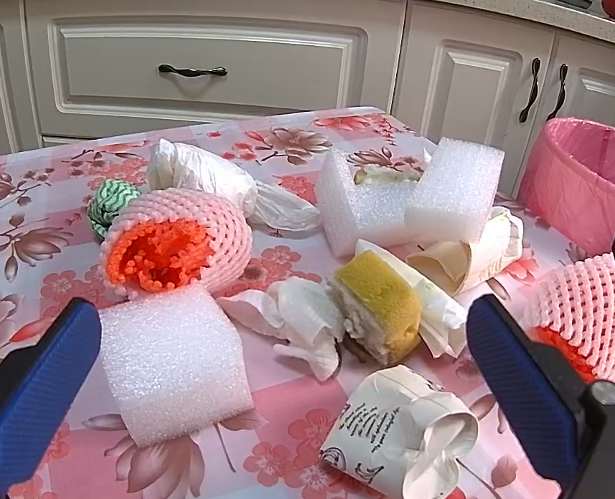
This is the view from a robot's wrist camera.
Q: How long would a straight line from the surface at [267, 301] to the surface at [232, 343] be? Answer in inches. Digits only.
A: 2.1
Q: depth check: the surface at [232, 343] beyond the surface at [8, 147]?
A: no
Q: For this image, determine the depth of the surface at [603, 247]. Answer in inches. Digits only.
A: 14.5
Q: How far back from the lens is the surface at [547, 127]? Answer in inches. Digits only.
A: 17.6
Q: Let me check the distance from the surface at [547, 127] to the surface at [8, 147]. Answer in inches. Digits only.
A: 42.5
